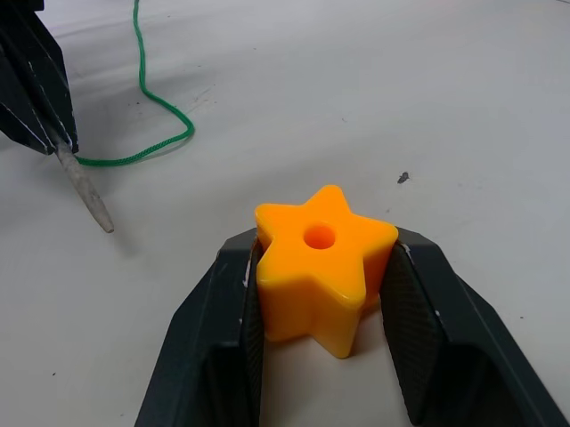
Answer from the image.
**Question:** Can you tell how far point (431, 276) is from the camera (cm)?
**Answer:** 6.8cm

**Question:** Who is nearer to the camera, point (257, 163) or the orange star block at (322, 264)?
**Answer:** The orange star block at (322, 264)

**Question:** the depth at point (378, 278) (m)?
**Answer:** 0.087m

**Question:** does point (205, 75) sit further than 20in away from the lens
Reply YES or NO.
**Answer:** NO

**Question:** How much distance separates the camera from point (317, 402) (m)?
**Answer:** 0.080m

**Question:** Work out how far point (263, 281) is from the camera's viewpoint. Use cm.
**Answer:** 7.2cm

